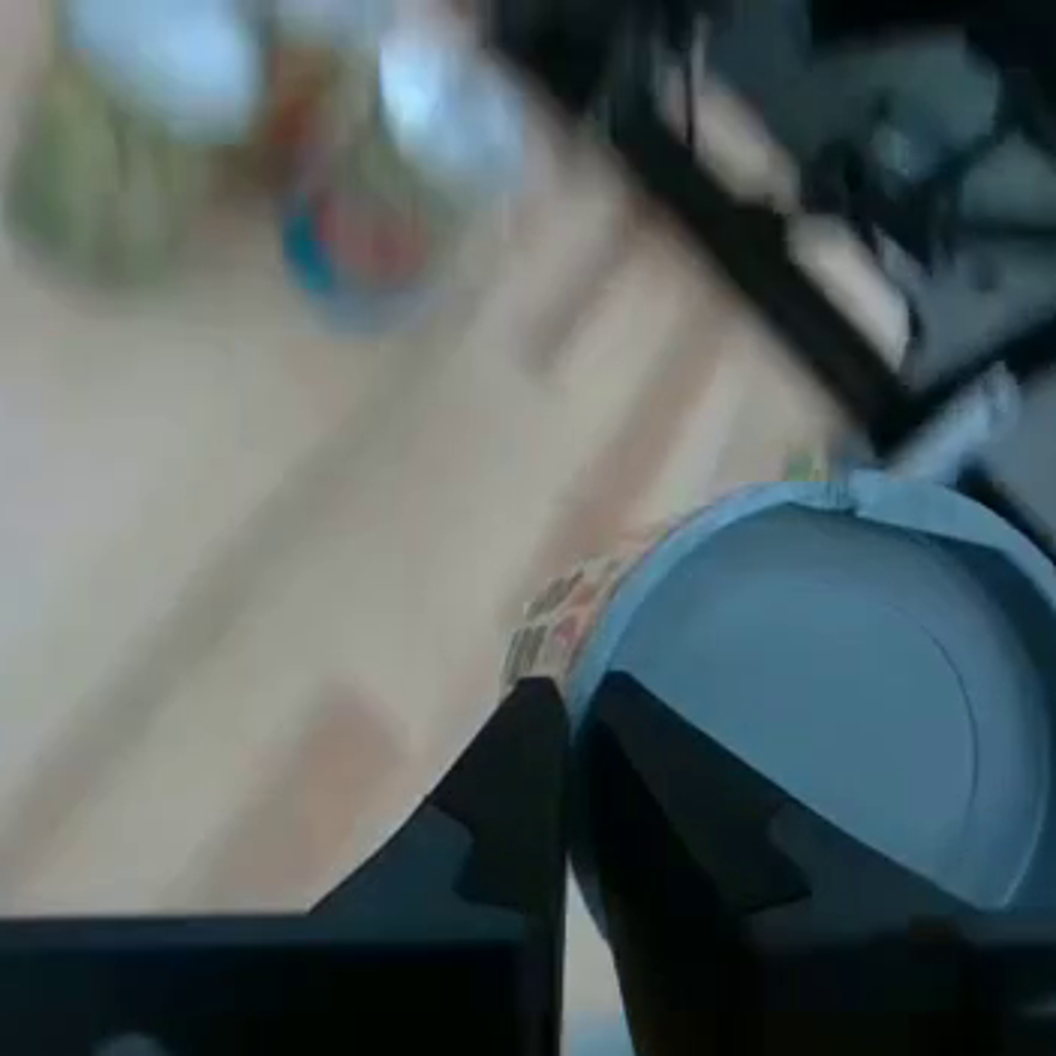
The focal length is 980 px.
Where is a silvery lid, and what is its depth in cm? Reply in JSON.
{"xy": [169, 49], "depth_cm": 31.0}
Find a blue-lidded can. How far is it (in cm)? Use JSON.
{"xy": [410, 166], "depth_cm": 36.0}
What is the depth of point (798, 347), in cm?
72.8
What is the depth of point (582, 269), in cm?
62.0
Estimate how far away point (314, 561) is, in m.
0.43
